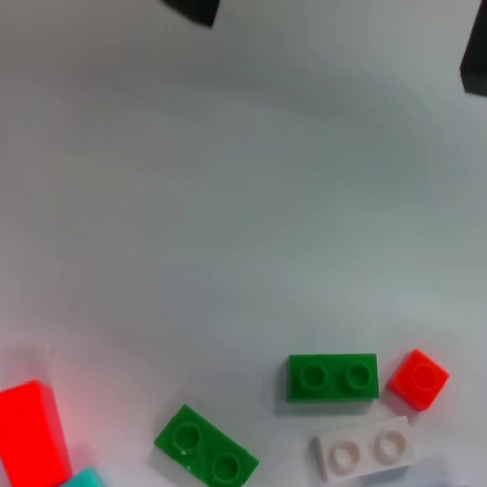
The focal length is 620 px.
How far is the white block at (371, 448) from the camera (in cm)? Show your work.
True size ~ 3.1 cm
Edge pixels: (318, 459), (411, 440)
Size in the image = sqrt((411 - 318)**2 + (459 - 440)**2) = 95 px
Depth = focal length * true size / size in the image = 620 * 3.1 / 95 = 20.2 cm
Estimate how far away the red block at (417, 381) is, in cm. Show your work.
True size ~ 1.7 cm
Edge pixels: (403, 399), (433, 361)
Size in the image = sqrt((433 - 403)**2 + (399 - 361)**2) = 48 px
Depth = focal length * true size / size in the image = 620 * 1.7 / 48 = 22.0 cm
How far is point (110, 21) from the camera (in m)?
0.256
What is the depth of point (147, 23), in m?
0.258
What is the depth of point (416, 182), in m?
0.250
